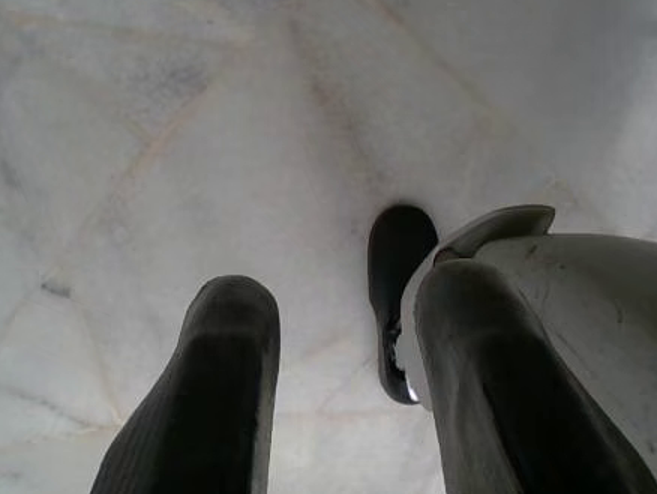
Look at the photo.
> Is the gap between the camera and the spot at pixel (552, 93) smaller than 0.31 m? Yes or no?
no
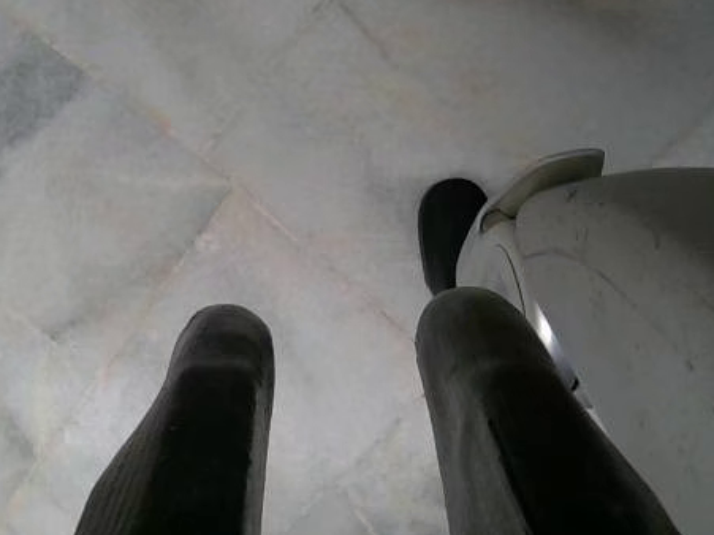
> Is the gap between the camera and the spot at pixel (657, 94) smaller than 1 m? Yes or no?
yes
